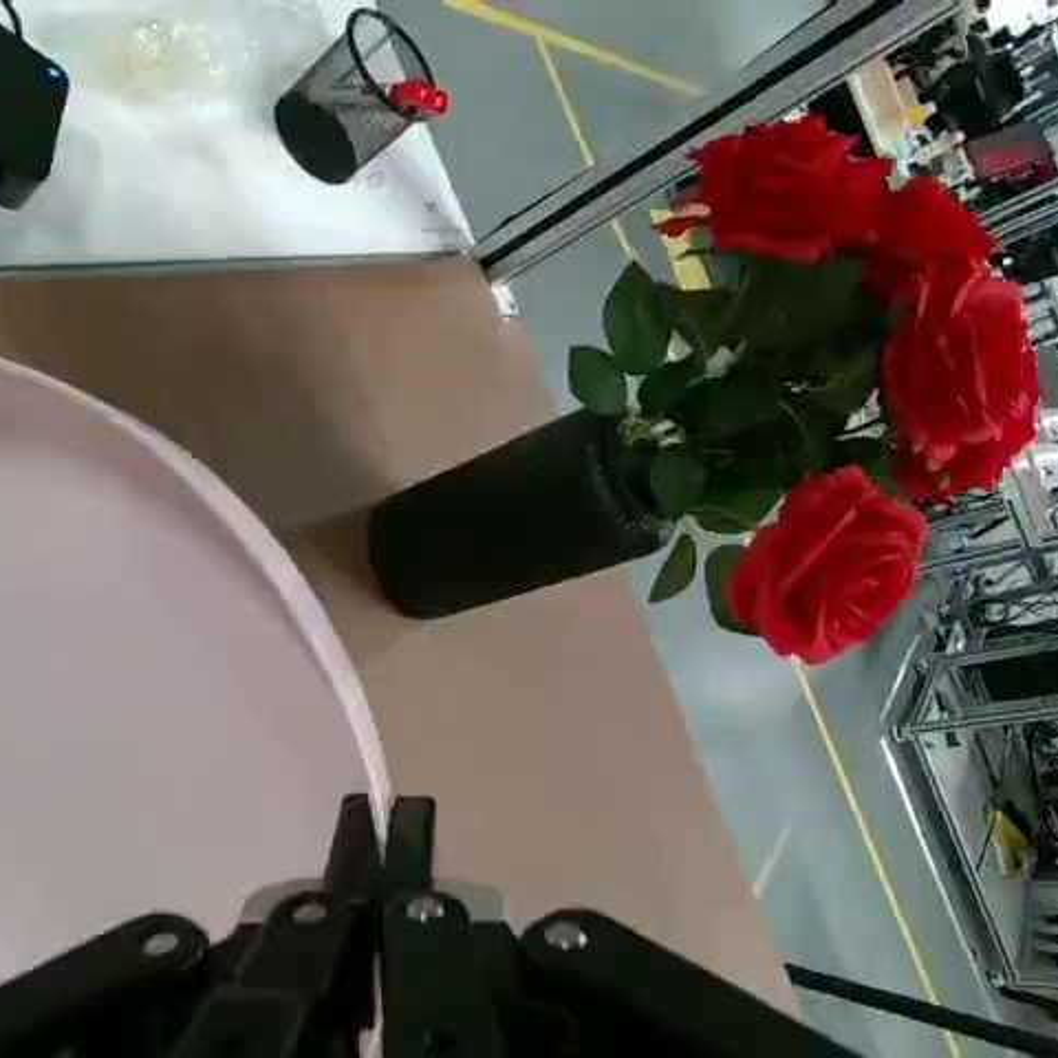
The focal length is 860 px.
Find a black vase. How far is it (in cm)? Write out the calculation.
Pixel: (538, 512)
Edges: (480, 456), (540, 587)
Apparent size = sqrt((540 - 480)^2 + (587 - 456)^2) = 144 px
Physical size ≈ 8.9 cm
Distance from the camera = focal length * physical size / apparent size = 860 * 8.9 / 144 = 53.2 cm
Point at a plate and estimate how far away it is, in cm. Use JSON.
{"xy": [49, 699], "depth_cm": 18.7}
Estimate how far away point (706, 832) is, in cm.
79.8
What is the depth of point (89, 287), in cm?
48.8
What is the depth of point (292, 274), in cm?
61.3
